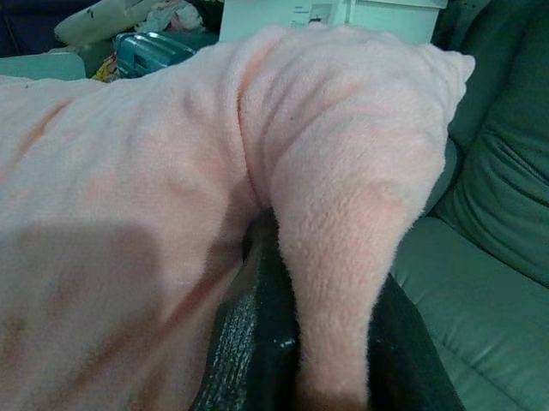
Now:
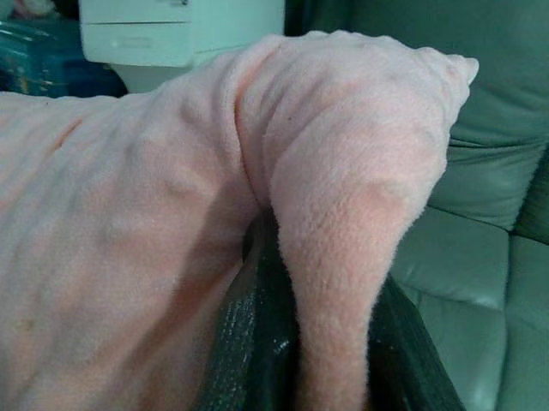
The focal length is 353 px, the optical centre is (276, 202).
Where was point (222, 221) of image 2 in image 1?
moved
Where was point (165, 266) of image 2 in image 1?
moved
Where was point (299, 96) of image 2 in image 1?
moved
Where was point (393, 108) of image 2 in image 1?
moved
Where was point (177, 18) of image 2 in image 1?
hidden
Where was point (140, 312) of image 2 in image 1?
moved
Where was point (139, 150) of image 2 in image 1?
moved
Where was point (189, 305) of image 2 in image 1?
moved
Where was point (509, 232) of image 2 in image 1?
out of view
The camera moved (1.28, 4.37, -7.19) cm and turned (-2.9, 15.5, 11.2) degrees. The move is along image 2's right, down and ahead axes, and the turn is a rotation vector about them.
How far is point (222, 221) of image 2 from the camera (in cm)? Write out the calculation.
Same point in image 1: it moved, so can't triangulate
Depth by eye ~ 10.0 cm
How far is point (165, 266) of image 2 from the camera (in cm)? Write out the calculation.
Same point in image 1: it moved, so can't triangulate
Depth by eye ~ 9.4 cm
